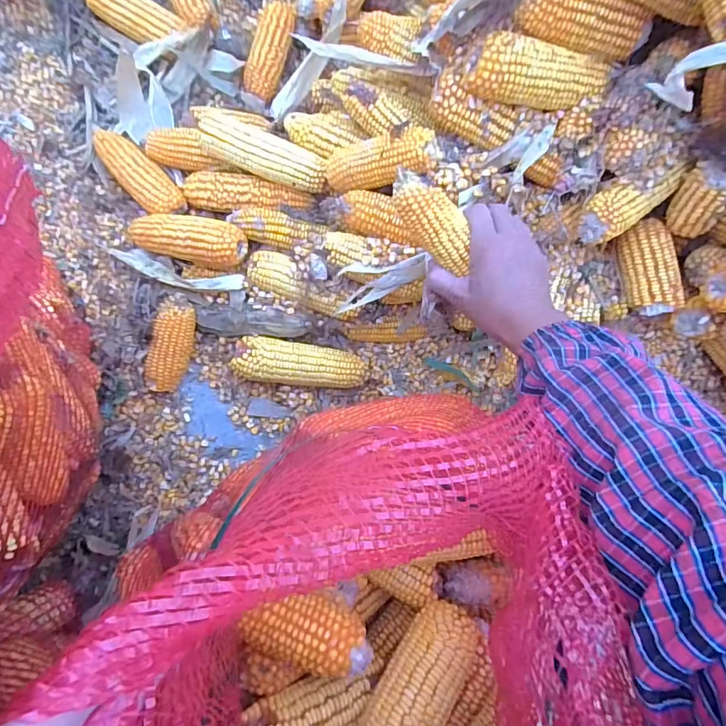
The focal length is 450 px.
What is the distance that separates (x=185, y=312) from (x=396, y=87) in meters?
0.369

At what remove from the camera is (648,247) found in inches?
18.68

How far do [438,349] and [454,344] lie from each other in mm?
22

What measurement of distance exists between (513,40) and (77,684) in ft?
1.597

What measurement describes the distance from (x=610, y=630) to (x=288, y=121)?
21.42 inches

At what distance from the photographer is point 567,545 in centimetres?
23.5

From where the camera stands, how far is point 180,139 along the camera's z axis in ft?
1.808

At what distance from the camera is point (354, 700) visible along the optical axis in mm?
325

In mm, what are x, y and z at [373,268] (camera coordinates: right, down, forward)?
(11, -103, 485)

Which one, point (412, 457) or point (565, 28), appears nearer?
point (412, 457)

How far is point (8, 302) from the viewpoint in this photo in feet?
0.620

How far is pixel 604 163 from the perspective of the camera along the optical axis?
43.1 centimetres

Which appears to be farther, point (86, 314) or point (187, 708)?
point (86, 314)

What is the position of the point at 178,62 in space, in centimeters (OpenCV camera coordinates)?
(-23.5, -38.3, 56.9)

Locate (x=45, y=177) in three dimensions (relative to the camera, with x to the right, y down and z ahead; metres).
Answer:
(-0.408, -0.238, 0.575)

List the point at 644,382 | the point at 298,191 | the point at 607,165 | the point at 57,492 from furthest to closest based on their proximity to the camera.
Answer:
the point at 298,191 > the point at 607,165 > the point at 57,492 > the point at 644,382

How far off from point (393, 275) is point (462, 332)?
0.138 m

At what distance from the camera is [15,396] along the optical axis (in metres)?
0.331

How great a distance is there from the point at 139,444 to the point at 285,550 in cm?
46.8

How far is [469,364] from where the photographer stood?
57.3 cm

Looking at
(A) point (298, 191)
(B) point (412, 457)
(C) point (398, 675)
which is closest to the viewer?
(B) point (412, 457)

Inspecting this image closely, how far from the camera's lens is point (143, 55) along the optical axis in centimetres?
55.5

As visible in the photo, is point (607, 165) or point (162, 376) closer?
point (607, 165)
